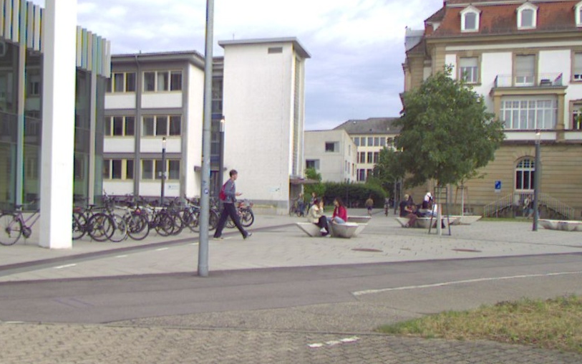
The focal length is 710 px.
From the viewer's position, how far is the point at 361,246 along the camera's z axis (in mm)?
18673

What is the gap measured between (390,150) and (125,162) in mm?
30454

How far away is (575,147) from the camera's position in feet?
193

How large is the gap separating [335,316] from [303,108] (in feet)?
171

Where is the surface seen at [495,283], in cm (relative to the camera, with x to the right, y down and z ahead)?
(337, 165, 1260)

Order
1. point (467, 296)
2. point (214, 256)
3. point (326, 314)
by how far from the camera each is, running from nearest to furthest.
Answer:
point (326, 314) → point (467, 296) → point (214, 256)

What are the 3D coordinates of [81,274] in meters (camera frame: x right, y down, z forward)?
(-3.21, 1.35, 10.55)

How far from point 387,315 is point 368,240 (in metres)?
12.0

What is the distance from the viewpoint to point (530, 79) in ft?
207

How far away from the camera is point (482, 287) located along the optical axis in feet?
38.9

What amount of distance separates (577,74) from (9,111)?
156 ft

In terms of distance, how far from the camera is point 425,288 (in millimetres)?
11317

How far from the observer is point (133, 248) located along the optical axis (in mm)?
15569

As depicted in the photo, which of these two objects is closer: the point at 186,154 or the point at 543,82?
the point at 186,154

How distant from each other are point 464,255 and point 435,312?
341 inches

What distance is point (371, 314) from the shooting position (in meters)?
8.58

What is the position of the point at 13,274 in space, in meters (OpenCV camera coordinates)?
(-4.12, 1.32, 10.07)

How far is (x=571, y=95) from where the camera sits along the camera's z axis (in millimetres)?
62387

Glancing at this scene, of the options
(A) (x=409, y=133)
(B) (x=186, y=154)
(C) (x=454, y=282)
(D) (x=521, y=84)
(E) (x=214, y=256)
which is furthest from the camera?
(D) (x=521, y=84)

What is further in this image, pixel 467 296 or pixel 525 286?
pixel 525 286

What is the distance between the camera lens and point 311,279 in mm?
11439

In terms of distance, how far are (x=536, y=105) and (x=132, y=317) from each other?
5718 centimetres

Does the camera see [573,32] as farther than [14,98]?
Yes
